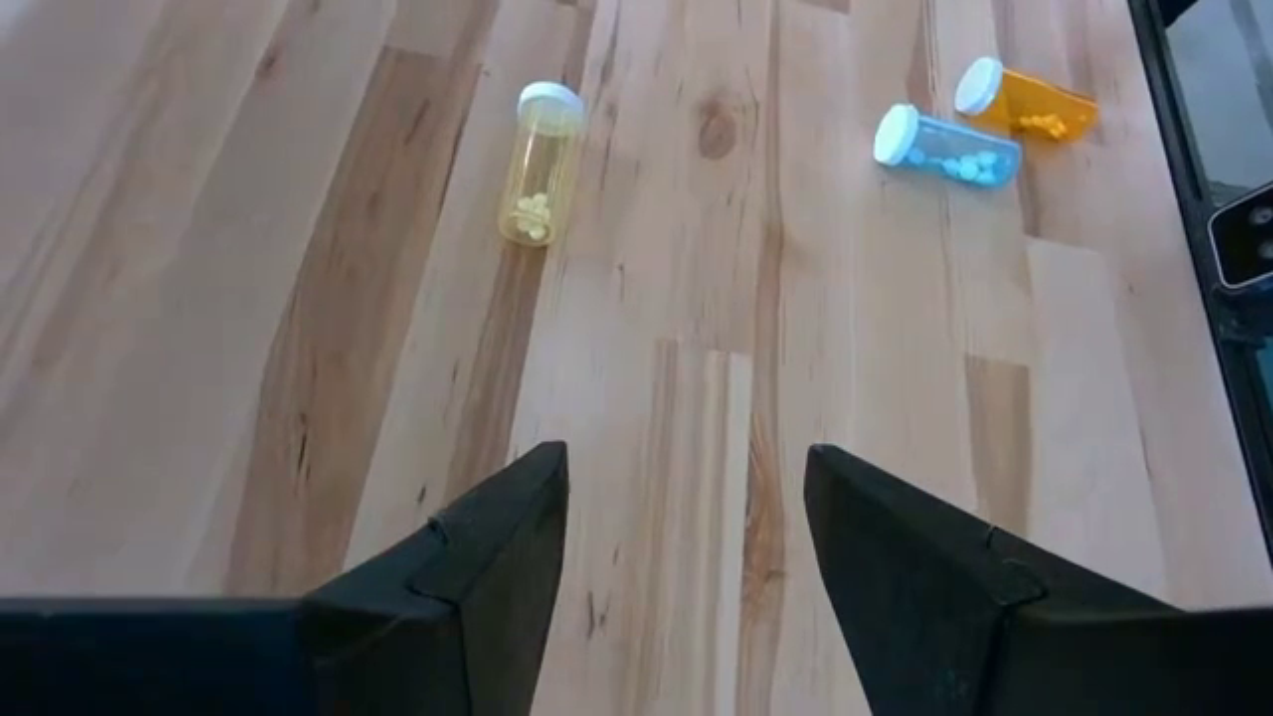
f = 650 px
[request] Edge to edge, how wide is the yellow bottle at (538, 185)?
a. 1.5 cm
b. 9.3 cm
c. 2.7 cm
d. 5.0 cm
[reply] c
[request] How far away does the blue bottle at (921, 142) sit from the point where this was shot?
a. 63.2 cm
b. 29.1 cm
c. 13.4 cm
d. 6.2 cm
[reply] b
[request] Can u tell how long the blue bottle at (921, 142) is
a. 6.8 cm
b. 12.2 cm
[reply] a
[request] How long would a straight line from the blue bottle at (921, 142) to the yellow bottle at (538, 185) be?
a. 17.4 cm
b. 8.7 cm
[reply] a
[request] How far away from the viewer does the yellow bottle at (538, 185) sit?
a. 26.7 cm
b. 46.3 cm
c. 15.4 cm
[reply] a
